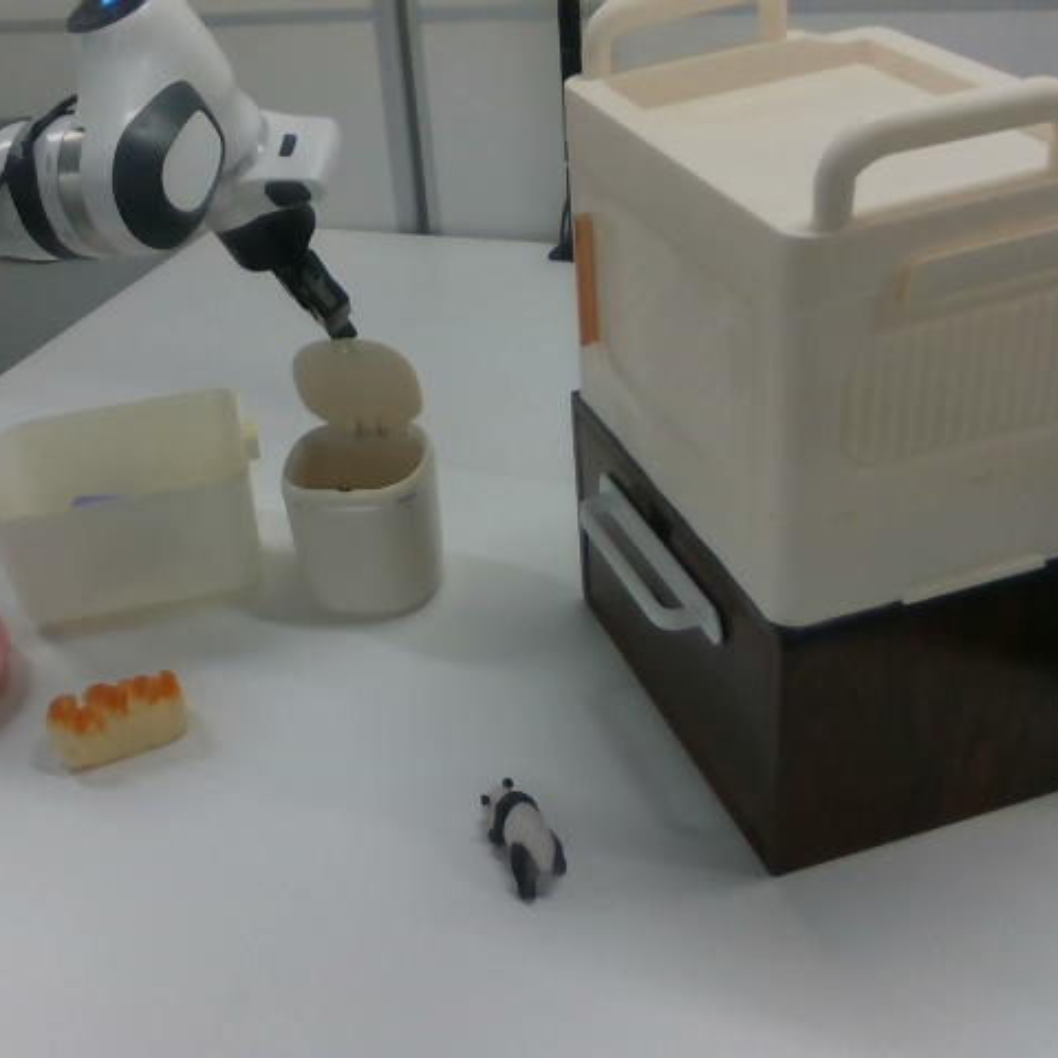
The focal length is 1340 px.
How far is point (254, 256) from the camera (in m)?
1.032
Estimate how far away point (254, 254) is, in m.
1.031
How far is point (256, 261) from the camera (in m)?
1.036
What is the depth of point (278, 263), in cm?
103.9
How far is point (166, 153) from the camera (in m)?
0.865
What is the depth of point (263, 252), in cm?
102.8
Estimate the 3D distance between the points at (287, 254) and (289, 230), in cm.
2.0
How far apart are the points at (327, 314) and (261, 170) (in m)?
0.138
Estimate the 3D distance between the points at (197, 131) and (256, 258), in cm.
15.8
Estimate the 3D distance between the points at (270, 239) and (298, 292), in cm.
7.4
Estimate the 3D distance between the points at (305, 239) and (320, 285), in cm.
3.9
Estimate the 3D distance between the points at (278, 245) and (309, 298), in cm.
8.0
